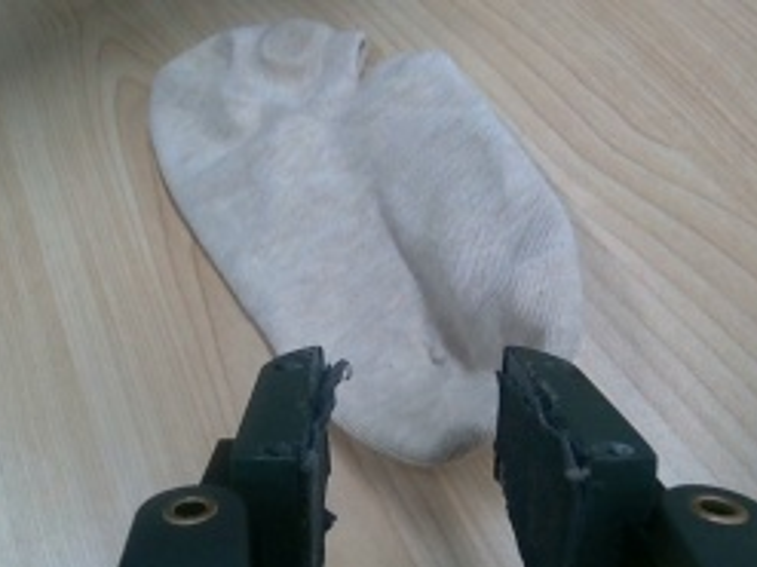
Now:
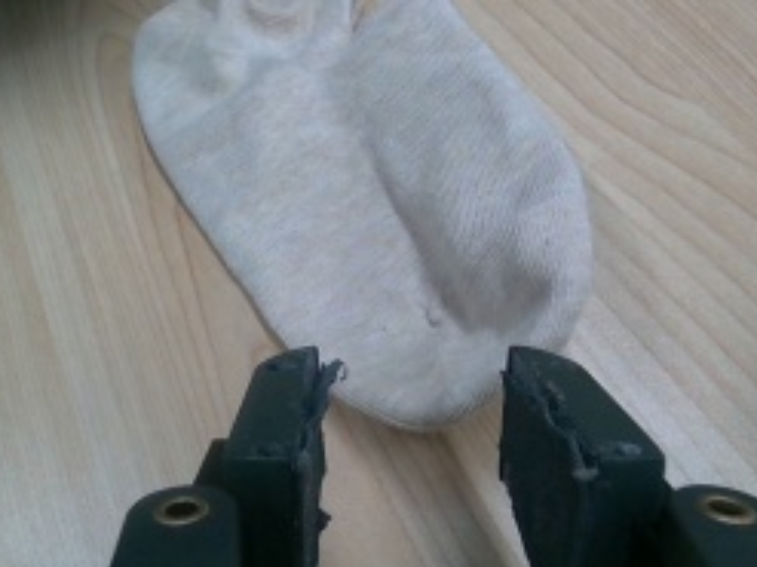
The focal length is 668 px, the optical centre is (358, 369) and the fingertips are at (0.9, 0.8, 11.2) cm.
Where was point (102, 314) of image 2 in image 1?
[123, 349]
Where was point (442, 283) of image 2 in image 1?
[445, 324]
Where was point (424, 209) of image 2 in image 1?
[427, 255]
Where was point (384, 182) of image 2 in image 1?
[390, 226]
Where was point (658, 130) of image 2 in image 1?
[647, 177]
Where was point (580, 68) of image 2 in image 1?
[574, 118]
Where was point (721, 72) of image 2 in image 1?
[706, 122]
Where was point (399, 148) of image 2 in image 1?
[404, 196]
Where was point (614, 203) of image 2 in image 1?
[605, 247]
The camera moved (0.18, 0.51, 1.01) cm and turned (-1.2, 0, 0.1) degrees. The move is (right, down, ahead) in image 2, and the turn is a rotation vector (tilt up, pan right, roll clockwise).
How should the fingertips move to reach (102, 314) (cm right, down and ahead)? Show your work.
Same point in image 1: (123, 349)
Lens distortion: small
Without the rotation = (123, 349) rotated by (1.2, 0, -0.1) degrees = (123, 335)
Shift in x = 123 - 102 = 21 px
Pixels from centre = 123 - 358 = -235 px
Depth = (focal length * move right - pixels from centre * move ahead) / shift = (668 * 0.18 - (-235) * 1.01) / 21 = (120.24 - (-237.35)) / 21 = 357.59 / 21 = 17.0 cm
Right of the camera = (x - centre x) * depth / focal length = (102 - 358) * 17.0 / 668 = -6.5 cm
Down from the camera = (y - centre y) * depth / focal length = (314 - 369) * 17.0 / 668 = -1.4 cm
Offset = (right, down, depth) - fingertips = (-6.5, -1.4, 17.0) - (0.9, 0.8, 11.2) = (-7.4, -2.2, 5.8) cm
Between the fingers? no
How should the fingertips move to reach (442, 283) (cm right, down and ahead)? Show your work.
Same point in image 1: (445, 324)
Lens distortion: small
Without the rotation = (445, 324) rotated by (1.2, 0, -0.1) degrees = (445, 310)
Shift in y = 310 - 283 = 27 px
Pixels from centre = 310 - 369 = -59 px
Depth = (focal length * move down - pixels from centre * move ahead) / shift = (668 * 0.51 - (-59) * 1.01) / 27 = (340.68 - (-59.59)) / 27 = 400.27 / 27 = 14.8 cm
Right of the camera = (x - centre x) * depth / focal length = (442 - 358) * 14.8 / 668 = 1.9 cm
Down from the camera = (y - centre y) * depth / focal length = (283 - 369) * 14.8 / 668 = -1.9 cm
Offset = (right, down, depth) - fingertips = (1.9, -1.9, 14.8) - (0.9, 0.8, 11.2) = (1.0, -2.7, 3.6) cm
Between the fingers? no
